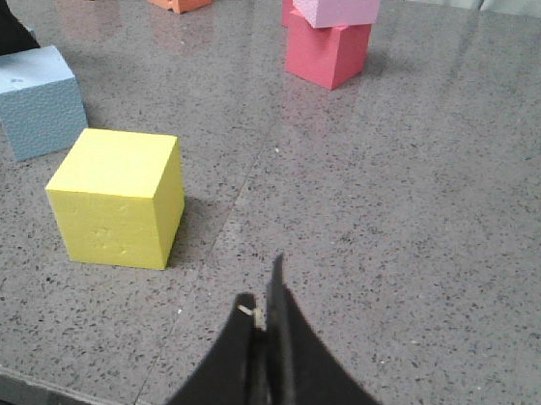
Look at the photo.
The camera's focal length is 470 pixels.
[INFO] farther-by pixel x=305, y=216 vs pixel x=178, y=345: 8.1 centimetres
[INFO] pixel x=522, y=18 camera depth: 64.6 centimetres
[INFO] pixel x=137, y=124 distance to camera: 41.6 centimetres
